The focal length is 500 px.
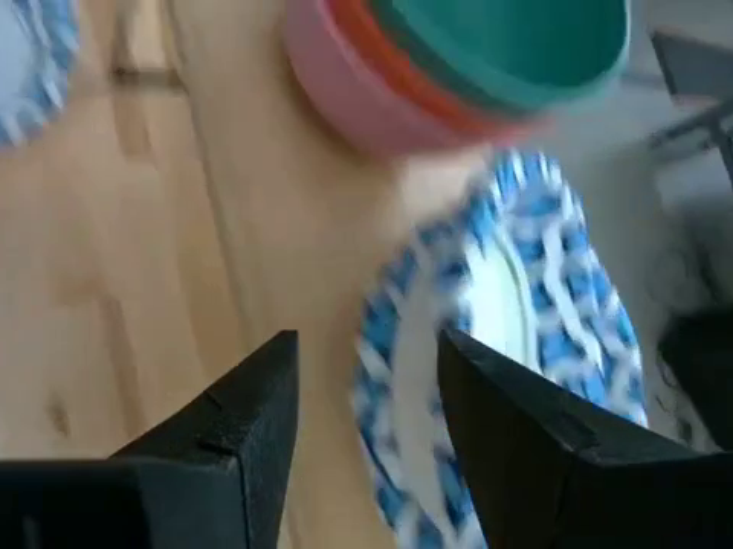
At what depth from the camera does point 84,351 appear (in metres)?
0.30

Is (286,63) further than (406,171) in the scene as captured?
No

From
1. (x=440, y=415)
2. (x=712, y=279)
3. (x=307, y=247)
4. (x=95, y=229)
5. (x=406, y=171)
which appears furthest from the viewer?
(x=712, y=279)

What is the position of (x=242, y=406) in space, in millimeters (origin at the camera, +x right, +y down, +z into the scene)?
(-18, 19, 69)

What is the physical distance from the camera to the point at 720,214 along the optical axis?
2845 mm

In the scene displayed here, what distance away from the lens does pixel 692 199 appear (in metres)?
2.72

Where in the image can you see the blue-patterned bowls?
[507,346]

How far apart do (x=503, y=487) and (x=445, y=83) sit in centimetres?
14.5

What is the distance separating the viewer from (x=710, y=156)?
297.0cm

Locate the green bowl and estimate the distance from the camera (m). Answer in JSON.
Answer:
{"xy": [510, 44], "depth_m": 0.252}

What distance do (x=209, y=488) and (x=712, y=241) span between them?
3249 mm

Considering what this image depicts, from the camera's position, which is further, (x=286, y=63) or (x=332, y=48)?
(x=286, y=63)

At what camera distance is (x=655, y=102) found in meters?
2.79

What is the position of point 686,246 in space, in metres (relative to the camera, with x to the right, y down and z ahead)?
(1.585, -0.141, 2.559)

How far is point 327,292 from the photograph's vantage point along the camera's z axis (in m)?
0.24

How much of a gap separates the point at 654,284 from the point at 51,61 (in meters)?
2.52

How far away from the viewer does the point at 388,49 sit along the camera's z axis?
180 mm

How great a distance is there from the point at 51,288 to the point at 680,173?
10.184 feet

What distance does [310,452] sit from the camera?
0.22m
